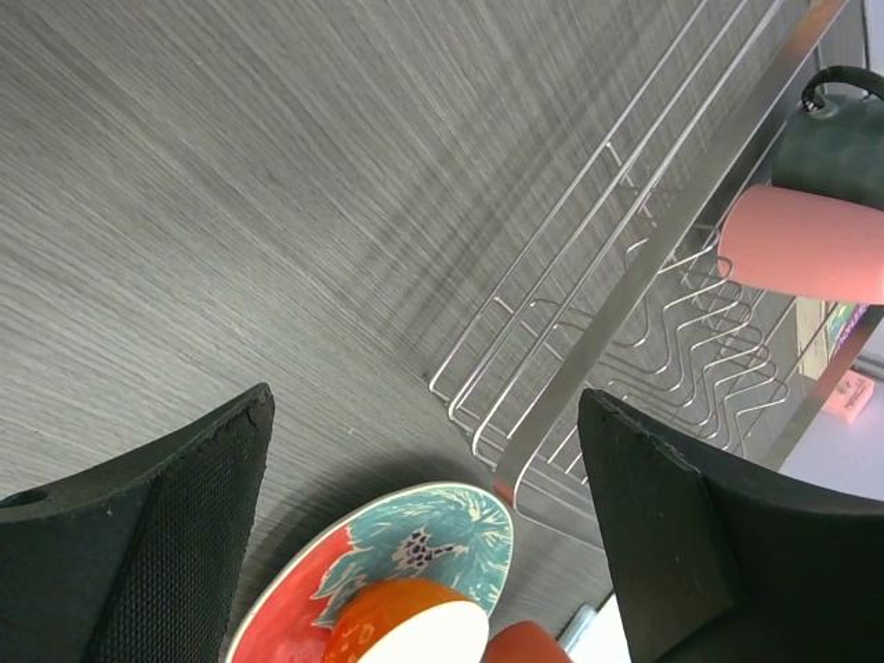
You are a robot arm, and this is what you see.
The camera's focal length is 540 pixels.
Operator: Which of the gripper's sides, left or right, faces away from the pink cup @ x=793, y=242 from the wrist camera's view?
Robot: left
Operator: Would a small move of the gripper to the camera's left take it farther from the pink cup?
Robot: yes
